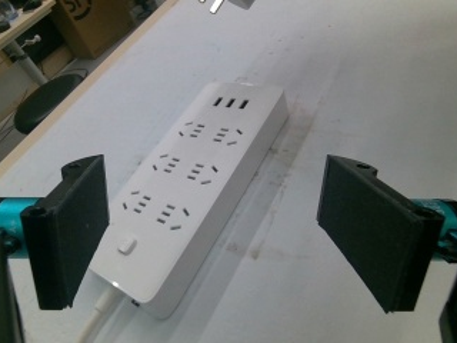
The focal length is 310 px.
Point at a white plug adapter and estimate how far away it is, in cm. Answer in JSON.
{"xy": [173, 203], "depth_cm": 23.3}
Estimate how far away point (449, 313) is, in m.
0.067
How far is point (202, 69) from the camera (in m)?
0.412
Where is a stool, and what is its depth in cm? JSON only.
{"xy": [46, 97], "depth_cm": 116.1}
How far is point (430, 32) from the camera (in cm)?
30.1
